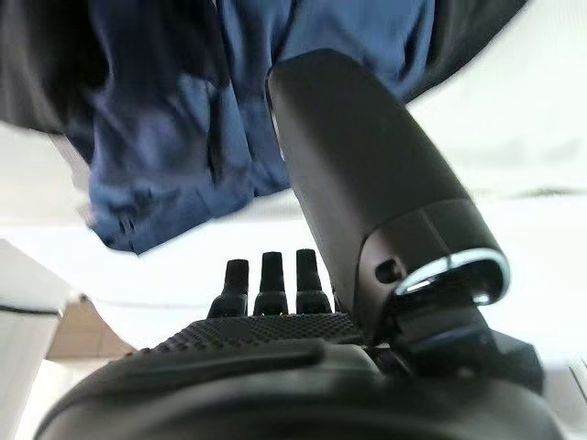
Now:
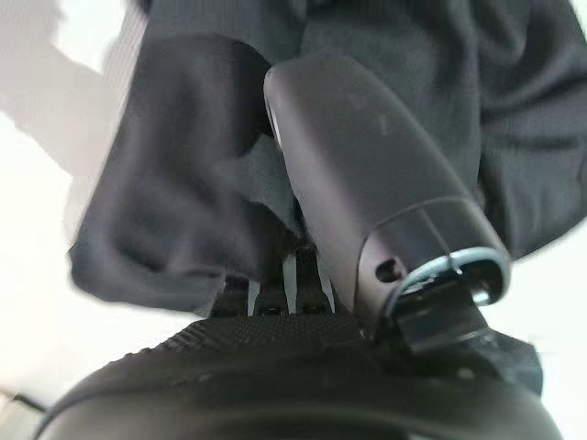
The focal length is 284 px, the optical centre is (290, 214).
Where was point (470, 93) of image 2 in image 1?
out of view
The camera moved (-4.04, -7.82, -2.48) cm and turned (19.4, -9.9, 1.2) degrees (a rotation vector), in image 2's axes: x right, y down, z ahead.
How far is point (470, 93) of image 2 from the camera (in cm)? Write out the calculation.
Match in image 1: out of view, so can't triangulate
Estimated depth: about 12.0 cm
